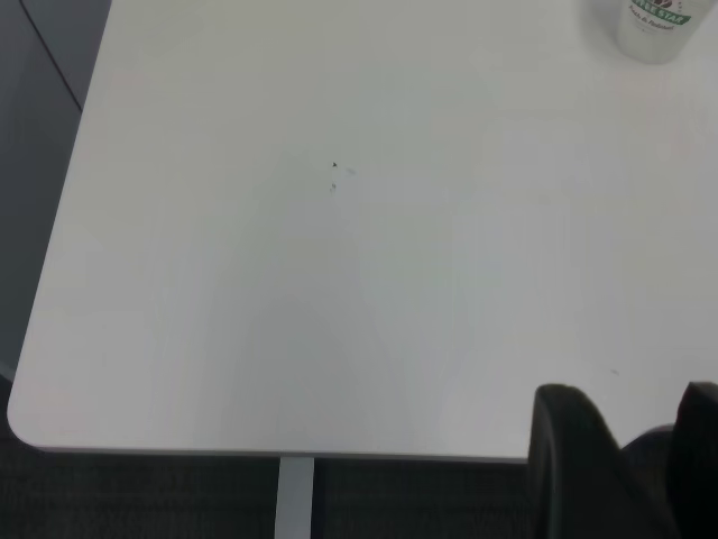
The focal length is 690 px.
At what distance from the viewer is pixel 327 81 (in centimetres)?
59.7

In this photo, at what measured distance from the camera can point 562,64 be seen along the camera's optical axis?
0.605m

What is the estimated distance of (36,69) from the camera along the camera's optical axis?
90.4cm

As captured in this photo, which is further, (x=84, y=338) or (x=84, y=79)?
(x=84, y=79)

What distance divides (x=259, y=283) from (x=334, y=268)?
0.189 feet

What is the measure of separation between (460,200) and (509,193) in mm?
40

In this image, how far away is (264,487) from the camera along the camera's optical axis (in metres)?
1.246

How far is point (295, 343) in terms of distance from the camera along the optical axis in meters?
0.496

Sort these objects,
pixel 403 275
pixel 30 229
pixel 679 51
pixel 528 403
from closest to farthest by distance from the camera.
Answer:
pixel 528 403 → pixel 403 275 → pixel 679 51 → pixel 30 229

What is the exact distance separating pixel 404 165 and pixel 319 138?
0.247 ft

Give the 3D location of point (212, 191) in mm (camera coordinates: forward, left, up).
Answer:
(550, 123, 69)

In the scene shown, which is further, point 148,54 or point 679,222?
point 148,54

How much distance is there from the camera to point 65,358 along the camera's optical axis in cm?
49.1

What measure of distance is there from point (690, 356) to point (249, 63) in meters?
0.427

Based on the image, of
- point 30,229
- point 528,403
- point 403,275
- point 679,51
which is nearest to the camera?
point 528,403

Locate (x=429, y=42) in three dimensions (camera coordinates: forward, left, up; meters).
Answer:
(0.616, -0.056, 0.210)

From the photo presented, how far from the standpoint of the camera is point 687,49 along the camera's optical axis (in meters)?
0.611

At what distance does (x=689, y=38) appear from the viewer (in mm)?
582

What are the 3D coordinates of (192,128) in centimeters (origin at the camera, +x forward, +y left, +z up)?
(57.6, 14.5, 12.5)

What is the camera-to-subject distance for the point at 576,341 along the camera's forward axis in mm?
496

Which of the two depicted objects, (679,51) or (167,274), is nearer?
(167,274)

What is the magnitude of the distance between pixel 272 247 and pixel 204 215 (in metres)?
0.061

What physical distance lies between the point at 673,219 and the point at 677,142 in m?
0.075
